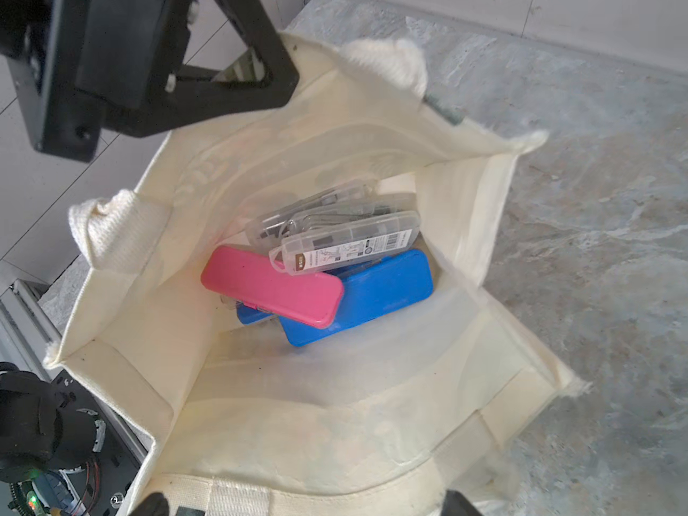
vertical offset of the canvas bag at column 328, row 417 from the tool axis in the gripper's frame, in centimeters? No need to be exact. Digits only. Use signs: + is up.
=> -11
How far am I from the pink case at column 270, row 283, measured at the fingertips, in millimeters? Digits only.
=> 193
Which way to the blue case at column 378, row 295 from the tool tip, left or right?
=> right
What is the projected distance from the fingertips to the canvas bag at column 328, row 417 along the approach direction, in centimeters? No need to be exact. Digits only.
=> 14
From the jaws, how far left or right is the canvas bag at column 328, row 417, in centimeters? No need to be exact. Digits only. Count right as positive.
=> 2
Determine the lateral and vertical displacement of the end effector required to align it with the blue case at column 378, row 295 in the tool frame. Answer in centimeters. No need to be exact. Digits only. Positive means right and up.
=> (6, -4)
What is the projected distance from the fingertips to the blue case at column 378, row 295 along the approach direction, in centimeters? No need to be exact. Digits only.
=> 19
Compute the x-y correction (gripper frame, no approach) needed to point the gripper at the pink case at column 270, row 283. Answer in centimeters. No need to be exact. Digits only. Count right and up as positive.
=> (-3, -3)
